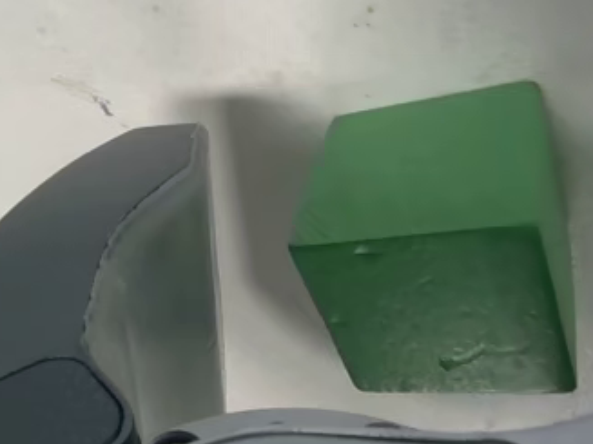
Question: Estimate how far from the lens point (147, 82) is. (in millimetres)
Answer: Point (147, 82) sits about 154 mm away.

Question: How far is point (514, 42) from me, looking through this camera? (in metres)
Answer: Estimated at 0.130 m.

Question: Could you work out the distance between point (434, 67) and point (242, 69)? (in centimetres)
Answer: 3.8 cm or so.

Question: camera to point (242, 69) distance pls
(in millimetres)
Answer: Close to 147 mm.

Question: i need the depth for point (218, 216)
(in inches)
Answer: Close to 7.0 in.

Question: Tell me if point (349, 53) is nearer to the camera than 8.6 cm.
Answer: No

